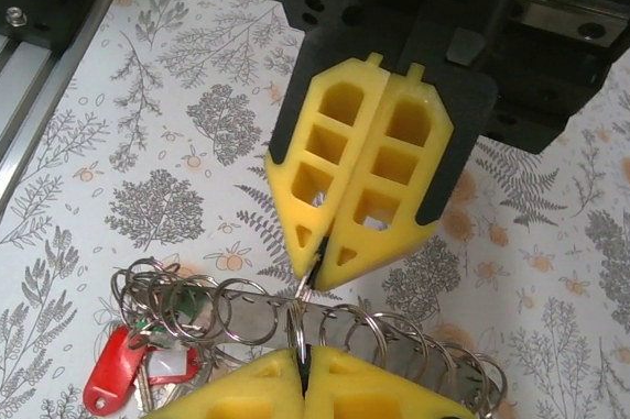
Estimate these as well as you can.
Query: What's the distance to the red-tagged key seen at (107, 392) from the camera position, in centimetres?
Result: That's 23 centimetres.
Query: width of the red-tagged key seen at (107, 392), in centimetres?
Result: The red-tagged key seen at (107, 392): about 2 centimetres.
